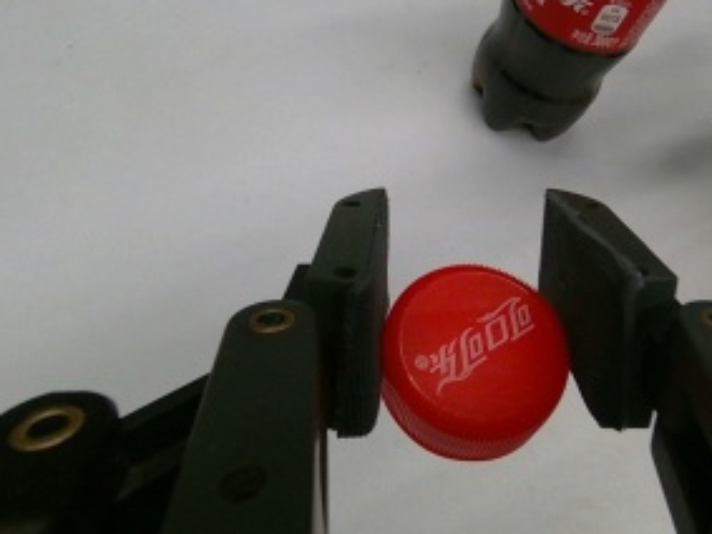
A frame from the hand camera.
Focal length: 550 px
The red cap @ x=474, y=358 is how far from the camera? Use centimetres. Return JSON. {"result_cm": 8.8}
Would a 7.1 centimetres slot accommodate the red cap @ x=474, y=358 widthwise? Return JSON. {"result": true}
